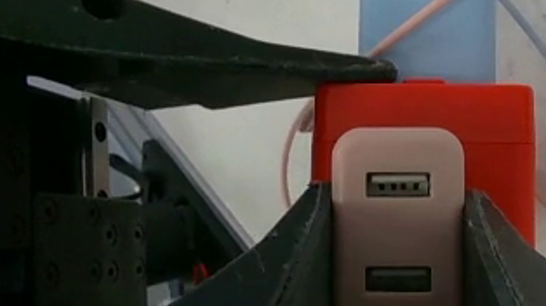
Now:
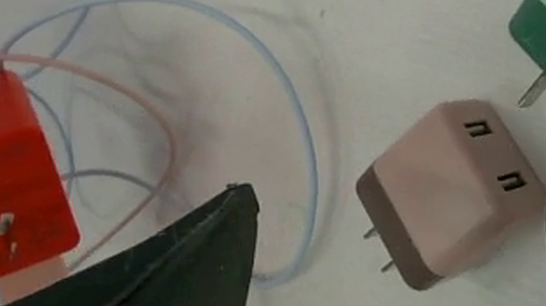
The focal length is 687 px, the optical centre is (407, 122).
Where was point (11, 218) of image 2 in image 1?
moved
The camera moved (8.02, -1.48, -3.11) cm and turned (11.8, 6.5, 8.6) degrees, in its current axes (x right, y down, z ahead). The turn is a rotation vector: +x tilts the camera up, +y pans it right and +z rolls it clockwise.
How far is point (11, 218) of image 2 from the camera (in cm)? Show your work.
Same point in image 1: it moved, so can't triangulate
Estimated depth: about 25.1 cm
